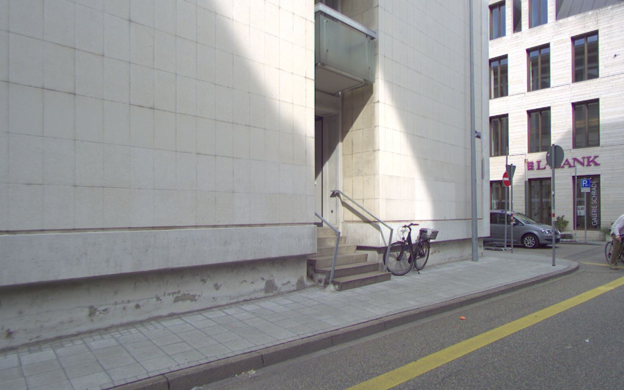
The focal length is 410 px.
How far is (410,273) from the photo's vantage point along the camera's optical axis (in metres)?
8.91

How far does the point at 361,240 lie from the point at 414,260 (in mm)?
1649

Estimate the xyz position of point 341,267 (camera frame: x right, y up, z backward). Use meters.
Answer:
(0.56, -1.30, -7.59)

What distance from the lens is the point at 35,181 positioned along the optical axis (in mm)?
4406

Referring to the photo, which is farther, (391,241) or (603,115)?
(603,115)

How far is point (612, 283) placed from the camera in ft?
27.7

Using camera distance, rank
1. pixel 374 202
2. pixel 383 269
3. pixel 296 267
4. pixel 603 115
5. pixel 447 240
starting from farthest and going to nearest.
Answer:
pixel 603 115
pixel 447 240
pixel 374 202
pixel 383 269
pixel 296 267

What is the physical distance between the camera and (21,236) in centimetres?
428

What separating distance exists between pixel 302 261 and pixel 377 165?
2.85m

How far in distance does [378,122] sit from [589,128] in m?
20.1

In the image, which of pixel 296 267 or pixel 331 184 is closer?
pixel 296 267

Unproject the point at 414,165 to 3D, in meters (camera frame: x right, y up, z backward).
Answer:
(2.44, 0.67, -9.74)

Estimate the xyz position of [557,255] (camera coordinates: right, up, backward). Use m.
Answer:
(8.23, -1.97, -13.62)

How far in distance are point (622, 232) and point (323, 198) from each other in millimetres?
7938

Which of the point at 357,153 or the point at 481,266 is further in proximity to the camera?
the point at 481,266

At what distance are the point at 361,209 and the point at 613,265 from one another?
767cm

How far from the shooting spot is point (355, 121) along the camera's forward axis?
9277mm

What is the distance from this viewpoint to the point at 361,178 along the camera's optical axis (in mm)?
9149

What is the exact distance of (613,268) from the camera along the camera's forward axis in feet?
34.0

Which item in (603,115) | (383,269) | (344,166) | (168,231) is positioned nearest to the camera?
(168,231)

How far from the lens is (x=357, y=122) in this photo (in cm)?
925

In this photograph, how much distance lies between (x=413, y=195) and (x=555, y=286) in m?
3.41

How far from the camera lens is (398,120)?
30.6 feet
